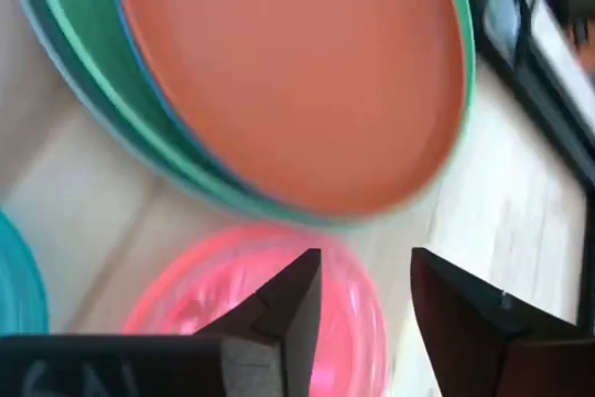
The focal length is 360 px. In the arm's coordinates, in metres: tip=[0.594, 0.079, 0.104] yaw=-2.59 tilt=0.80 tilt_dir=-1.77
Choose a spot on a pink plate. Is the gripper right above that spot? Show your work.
Pink plate: pixel (220, 289)
Where the gripper would land: (248, 263)
Error right in the picture ≈ -0.012 m
Error up in the picture ≈ -0.012 m
Picture right, in the arm's axes = (cos(yaw), sin(yaw)) = (cos(-2.59), sin(-2.59)) = (-0.852, -0.524)
Picture up, in the arm's axes = (-sin(yaw), cos(yaw)) = (0.524, -0.852)
Move = error right · picture right + error up · picture up = -0.012 · (-0.852, -0.524) + (-0.012) · (0.524, -0.852) = (0.004, 0.017) m
Target = tip + move = (0.594, 0.079) + (0.004, 0.017) = (0.598, 0.096) m
Distance to move = √(0.004² + 0.017²) = 0.017 m
Lined up (within 0.02 m)? 0.017 < 0.02, so yes
